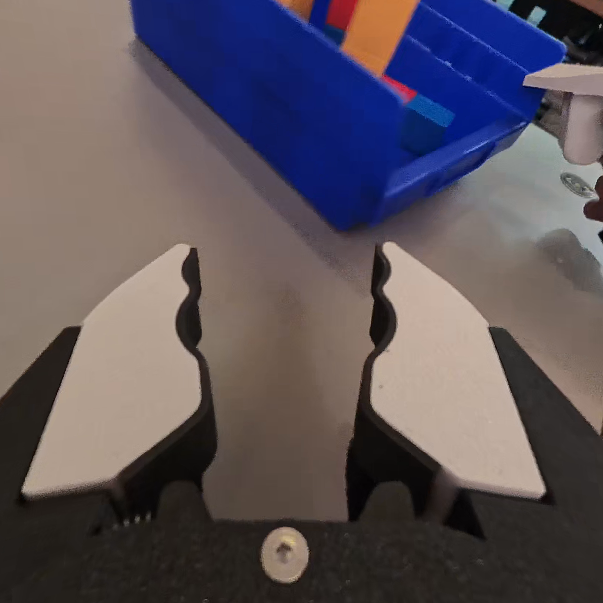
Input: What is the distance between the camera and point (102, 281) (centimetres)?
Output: 20.0 centimeters.
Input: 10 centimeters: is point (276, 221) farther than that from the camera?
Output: Yes.
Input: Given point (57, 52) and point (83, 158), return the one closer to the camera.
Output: Point (83, 158).
